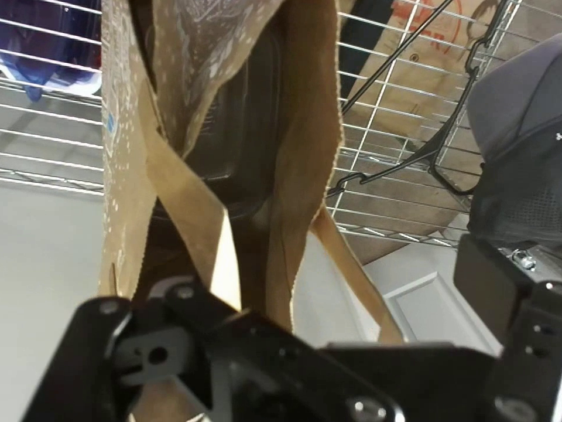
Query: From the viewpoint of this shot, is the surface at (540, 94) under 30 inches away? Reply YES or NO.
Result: YES.
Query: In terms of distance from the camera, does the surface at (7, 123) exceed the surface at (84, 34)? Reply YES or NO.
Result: YES.
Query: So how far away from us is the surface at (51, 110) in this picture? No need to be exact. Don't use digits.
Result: Thirty-nine inches.
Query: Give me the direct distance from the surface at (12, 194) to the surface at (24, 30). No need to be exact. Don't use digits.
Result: Eleven inches.
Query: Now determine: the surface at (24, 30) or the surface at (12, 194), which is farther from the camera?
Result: The surface at (12, 194).
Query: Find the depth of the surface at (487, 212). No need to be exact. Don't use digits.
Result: Twenty-two inches.
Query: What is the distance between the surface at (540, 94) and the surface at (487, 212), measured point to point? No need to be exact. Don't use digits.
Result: Six inches.
